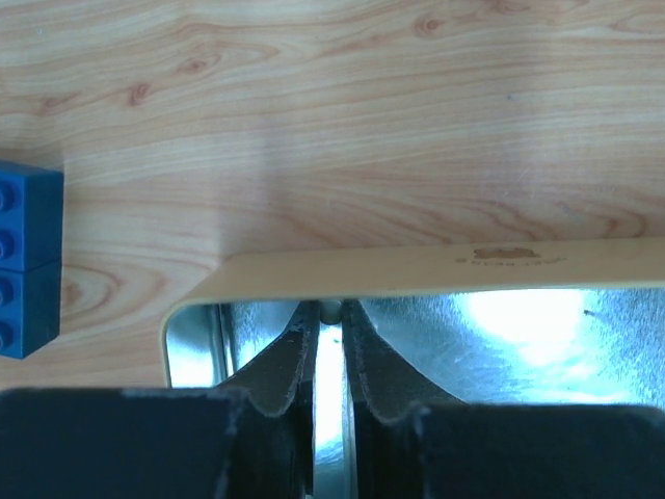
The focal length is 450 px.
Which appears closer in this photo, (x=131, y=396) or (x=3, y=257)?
(x=131, y=396)

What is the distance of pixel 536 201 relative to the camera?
14.9 centimetres

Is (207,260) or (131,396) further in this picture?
(207,260)

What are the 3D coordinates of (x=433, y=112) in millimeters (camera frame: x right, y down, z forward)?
(33, -44, 145)

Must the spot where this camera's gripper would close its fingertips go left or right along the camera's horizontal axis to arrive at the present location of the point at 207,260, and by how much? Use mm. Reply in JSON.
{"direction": "left", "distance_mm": 45}

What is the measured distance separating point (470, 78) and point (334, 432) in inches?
5.28

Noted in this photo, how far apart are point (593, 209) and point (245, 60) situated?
0.124 meters

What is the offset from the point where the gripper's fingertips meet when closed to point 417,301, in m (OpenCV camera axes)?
(0.030, -0.001, 0.007)

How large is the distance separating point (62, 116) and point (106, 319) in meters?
0.074

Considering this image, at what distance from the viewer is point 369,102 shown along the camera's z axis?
0.145 m

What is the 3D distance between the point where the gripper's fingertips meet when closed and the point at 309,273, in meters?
0.022

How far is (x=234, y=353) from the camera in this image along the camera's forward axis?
0.166 meters

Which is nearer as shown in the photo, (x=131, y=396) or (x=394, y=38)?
(x=131, y=396)

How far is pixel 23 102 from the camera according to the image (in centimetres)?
15.3

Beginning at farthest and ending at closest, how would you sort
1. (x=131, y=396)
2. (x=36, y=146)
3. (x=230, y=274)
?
(x=36, y=146)
(x=230, y=274)
(x=131, y=396)

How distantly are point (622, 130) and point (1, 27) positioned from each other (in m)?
0.205

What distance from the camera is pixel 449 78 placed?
0.466 feet

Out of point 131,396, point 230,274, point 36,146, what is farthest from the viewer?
point 36,146

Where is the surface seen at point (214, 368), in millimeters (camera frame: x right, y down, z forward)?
(-43, 44, 165)

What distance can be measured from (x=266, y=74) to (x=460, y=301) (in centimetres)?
10.0

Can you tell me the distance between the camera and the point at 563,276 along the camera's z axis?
4.46 inches

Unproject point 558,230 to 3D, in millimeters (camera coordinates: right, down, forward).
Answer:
(76, -6, 150)

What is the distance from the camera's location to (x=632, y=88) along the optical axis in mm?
139

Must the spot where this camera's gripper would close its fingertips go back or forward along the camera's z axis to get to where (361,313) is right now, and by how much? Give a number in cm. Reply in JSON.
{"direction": "back", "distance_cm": 2.2}

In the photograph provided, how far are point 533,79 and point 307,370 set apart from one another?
0.116m

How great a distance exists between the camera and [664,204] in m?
0.146

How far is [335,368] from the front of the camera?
0.161 metres
